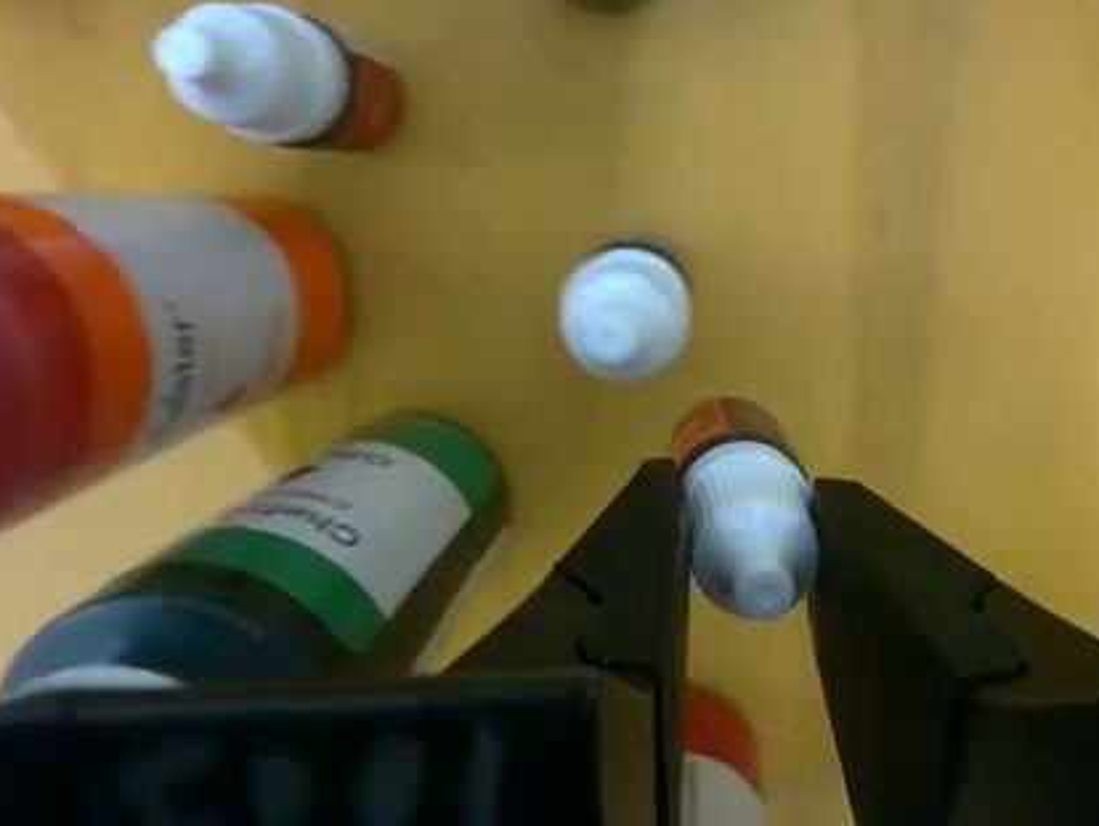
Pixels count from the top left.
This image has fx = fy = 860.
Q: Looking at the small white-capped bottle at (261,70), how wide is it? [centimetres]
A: 1.7 cm
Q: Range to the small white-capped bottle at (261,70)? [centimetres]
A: 10.4 cm
